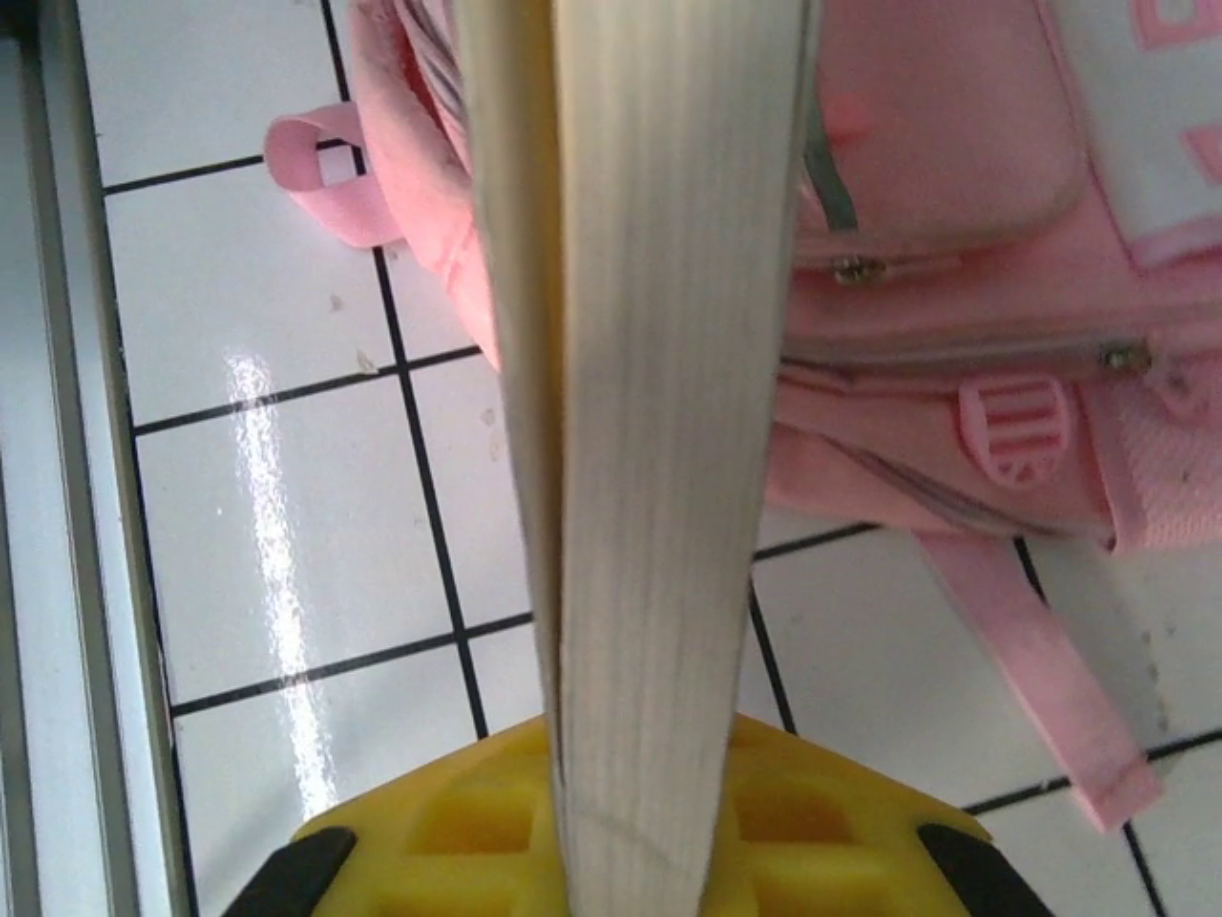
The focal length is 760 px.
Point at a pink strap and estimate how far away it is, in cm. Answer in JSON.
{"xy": [1093, 744], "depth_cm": 25.3}
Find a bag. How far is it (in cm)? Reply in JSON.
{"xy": [1003, 352], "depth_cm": 24.1}
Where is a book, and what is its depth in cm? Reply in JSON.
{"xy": [634, 125], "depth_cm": 4.0}
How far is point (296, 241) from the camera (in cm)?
28.6
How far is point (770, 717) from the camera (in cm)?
25.4
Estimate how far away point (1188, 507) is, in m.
0.24
